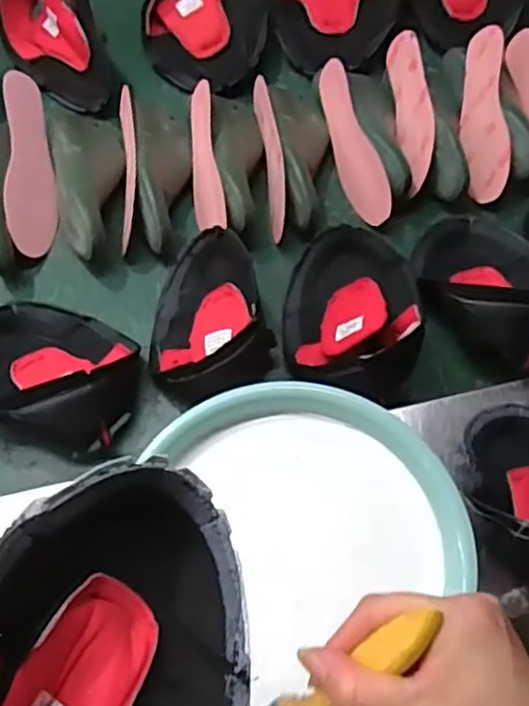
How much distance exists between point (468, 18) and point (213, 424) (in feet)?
2.424

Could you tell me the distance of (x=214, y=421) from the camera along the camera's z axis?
0.621 meters

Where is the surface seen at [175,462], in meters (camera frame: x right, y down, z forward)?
(-0.083, 0.102, 0.622)

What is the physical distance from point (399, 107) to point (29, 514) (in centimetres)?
75.7

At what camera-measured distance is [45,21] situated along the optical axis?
952 mm

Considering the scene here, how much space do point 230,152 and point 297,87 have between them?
0.169 metres

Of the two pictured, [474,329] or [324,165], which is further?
[324,165]

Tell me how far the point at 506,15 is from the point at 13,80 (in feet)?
2.184

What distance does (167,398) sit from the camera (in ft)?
2.533

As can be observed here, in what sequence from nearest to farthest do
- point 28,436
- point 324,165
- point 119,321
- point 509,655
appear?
1. point 509,655
2. point 28,436
3. point 119,321
4. point 324,165

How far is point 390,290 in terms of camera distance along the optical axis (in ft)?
2.481

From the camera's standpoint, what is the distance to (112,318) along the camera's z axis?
806mm

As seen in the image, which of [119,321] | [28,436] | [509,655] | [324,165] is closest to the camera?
[509,655]

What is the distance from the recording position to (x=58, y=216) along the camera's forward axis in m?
0.851

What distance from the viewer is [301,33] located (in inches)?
37.85

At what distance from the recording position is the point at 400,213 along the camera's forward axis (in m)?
0.854

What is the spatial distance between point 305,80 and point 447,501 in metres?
0.626

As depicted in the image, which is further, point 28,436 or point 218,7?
point 218,7

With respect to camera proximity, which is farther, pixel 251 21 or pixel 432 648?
pixel 251 21

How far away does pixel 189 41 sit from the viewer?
0.963 meters

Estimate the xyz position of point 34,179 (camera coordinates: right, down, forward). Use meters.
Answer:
(-0.279, -0.211, 0.835)

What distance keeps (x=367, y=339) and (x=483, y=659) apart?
1.604 feet

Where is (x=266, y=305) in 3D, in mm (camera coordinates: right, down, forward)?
(2, -57, 827)
